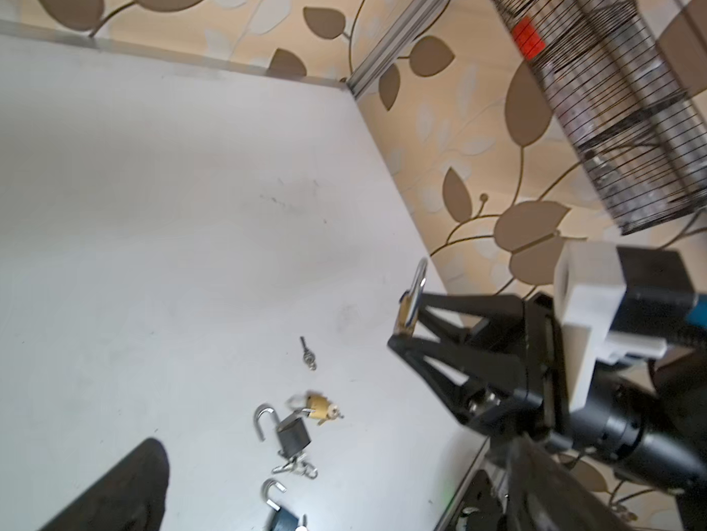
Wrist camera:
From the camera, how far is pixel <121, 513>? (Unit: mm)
74 mm
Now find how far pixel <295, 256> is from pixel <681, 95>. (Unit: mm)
556 mm
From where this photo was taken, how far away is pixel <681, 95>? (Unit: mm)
470 mm
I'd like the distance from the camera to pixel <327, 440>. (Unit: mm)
417 mm
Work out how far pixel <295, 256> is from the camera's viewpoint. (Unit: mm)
486 mm
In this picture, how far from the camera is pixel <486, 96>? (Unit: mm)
651 mm
